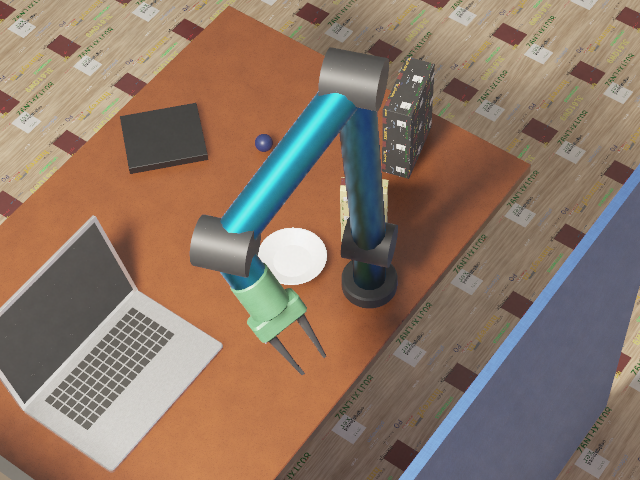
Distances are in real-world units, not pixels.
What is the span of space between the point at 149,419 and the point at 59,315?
0.27m

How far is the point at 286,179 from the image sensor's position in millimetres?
2314

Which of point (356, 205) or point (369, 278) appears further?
point (369, 278)

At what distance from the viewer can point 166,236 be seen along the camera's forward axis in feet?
10.03

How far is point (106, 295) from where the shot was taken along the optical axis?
2906mm

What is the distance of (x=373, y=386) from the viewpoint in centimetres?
373.1

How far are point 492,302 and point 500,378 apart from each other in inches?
53.63

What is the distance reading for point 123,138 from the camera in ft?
10.55

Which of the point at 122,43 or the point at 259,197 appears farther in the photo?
the point at 122,43

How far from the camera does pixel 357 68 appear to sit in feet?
7.45

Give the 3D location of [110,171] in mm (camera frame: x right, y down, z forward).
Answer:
(-455, -149, 3162)

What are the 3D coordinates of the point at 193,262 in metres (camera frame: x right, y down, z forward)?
(-0.205, 0.036, 2.355)

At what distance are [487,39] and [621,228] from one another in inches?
69.32

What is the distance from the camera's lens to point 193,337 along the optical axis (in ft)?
9.51

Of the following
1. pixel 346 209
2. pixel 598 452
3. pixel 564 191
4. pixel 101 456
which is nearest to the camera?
pixel 101 456

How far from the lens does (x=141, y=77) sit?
4362 millimetres

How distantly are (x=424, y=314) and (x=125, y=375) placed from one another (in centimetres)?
119.9
